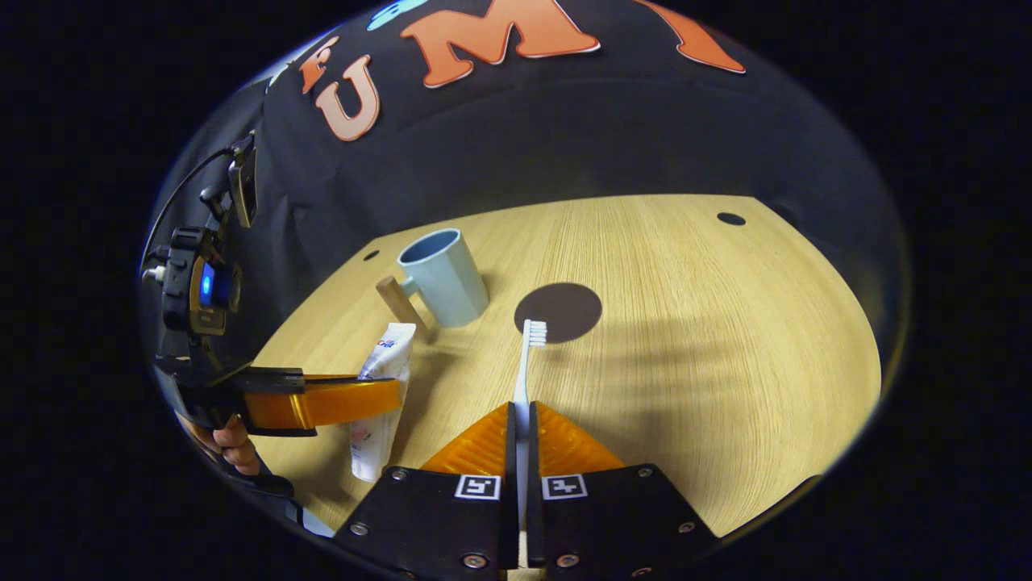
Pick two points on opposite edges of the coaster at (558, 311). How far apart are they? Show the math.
Physical span ≈ 10.2 cm
Edges: (515, 316), (601, 309)
Span in pixels = √((601 - 515)² + (316 - 309)²) = 86 px
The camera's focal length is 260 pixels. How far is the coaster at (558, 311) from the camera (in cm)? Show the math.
Depth = focal length × physical span / span in pixels = 260 × 10.2 / 86 = 30.8 cm
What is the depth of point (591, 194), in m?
0.525
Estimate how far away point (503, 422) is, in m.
0.120
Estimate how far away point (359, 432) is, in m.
0.155
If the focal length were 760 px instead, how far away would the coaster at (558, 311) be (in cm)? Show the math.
Depth = focal length × physical span / span in pixels = 760 × 10.2 / 86 = 90.1 cm
